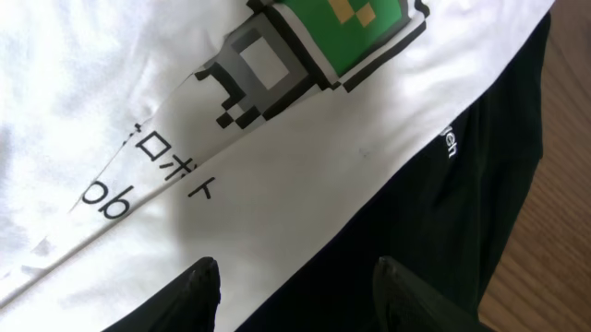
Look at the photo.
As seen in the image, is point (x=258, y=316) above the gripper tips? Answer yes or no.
no
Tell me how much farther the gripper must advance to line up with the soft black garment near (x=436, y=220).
0.076 m
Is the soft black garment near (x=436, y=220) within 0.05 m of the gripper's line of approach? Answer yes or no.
no
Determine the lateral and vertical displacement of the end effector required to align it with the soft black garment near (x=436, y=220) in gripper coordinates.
right 0.084 m; down 0.036 m
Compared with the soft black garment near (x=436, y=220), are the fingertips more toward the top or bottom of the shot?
bottom
